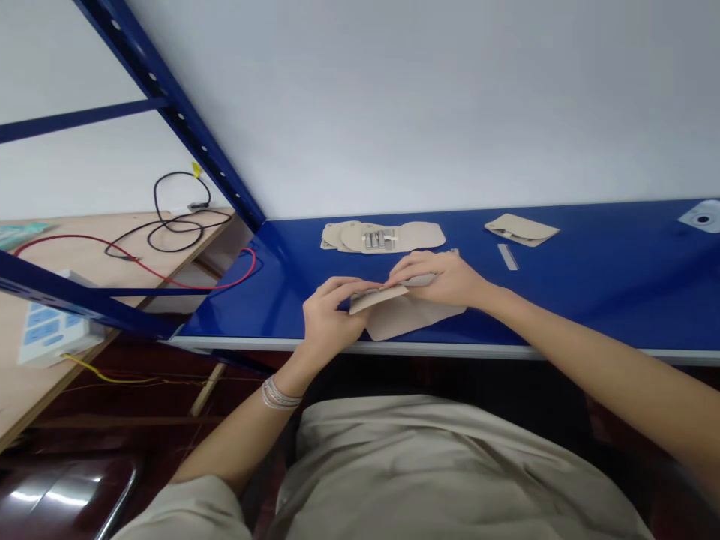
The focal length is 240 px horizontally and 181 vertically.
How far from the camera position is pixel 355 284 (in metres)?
0.280

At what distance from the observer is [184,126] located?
40.6cm

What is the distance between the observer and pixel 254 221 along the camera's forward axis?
0.568 m

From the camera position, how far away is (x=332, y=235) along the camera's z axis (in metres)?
0.467

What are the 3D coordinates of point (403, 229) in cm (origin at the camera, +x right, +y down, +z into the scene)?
(8.9, -10.8, 48.0)

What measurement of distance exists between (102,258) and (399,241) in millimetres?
572

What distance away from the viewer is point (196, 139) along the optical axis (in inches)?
16.73

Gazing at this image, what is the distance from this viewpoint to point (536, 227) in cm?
42.8

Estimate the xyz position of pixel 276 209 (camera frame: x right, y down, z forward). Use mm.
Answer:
(-198, -190, 563)

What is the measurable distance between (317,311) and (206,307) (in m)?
0.292

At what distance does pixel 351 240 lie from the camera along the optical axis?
0.454m

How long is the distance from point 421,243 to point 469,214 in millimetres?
145

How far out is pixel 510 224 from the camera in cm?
44.0

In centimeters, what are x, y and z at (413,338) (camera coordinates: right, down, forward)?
(6.8, 11.5, 29.8)

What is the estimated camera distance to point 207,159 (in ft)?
1.487

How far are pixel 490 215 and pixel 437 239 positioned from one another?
0.134 meters
